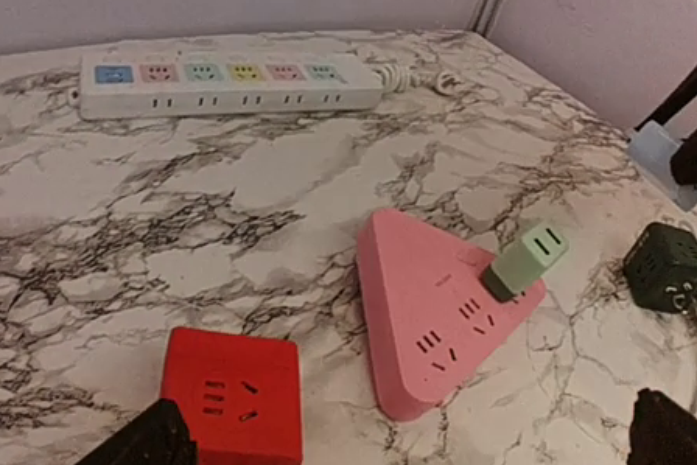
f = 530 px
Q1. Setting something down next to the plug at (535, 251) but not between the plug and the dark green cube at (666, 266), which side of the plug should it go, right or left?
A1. left

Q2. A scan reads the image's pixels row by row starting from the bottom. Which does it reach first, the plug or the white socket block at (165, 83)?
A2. the plug

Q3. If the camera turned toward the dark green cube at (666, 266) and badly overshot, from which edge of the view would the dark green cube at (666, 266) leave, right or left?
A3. left

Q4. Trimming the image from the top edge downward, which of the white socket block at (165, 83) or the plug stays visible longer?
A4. the plug

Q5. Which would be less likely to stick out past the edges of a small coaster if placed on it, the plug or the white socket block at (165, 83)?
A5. the plug

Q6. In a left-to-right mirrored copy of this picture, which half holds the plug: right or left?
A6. left

